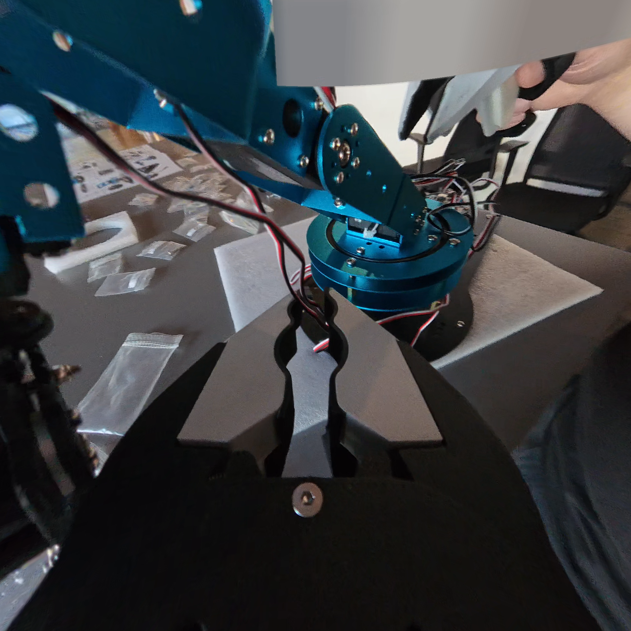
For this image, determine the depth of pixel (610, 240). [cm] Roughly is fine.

179 centimeters

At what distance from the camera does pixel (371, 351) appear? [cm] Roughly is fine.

9 centimeters

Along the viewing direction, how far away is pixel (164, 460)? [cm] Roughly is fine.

6 centimeters

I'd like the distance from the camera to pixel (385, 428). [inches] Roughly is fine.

3 inches

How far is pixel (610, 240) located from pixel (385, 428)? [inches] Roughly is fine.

105 inches

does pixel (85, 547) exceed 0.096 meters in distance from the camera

no

